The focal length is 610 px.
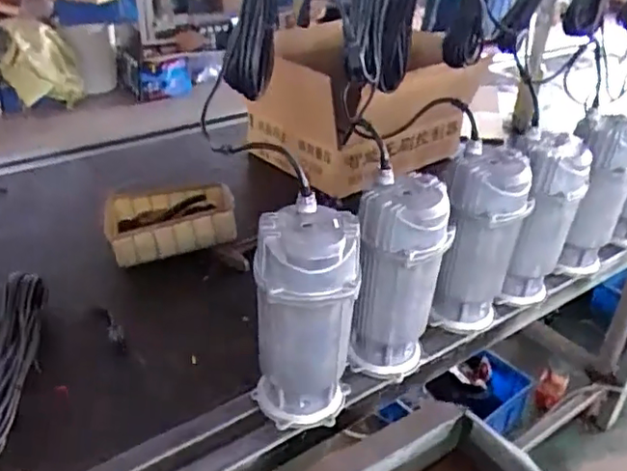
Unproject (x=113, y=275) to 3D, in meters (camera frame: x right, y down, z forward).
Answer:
(-0.432, 0.086, 1.325)

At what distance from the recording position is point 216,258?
1.190 metres

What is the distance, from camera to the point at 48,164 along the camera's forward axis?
5.050 feet

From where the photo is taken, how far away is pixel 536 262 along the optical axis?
3.479 ft

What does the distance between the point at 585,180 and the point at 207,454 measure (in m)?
0.714

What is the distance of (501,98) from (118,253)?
1382mm

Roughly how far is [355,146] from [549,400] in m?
1.195

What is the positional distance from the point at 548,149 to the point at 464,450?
1.632 ft

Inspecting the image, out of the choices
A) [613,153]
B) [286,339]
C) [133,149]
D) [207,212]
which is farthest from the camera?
[133,149]

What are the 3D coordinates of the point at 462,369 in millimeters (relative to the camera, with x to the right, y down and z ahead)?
(486, 435, 2002)

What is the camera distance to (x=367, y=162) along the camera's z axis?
1441 millimetres

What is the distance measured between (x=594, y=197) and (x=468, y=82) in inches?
18.27

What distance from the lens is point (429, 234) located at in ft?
2.649

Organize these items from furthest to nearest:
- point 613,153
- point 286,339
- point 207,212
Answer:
point 207,212, point 613,153, point 286,339

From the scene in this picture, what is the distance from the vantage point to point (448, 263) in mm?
962

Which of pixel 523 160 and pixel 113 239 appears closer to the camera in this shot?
pixel 523 160

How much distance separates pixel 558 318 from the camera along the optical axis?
231.1cm

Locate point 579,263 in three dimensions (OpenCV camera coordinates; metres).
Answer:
(0.519, 0.056, 1.200)

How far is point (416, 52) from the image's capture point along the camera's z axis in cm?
138.0

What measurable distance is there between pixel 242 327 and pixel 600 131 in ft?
2.346

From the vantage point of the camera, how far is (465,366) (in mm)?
2016

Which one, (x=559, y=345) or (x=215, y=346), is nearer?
(x=215, y=346)

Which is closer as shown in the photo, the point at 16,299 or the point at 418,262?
the point at 418,262
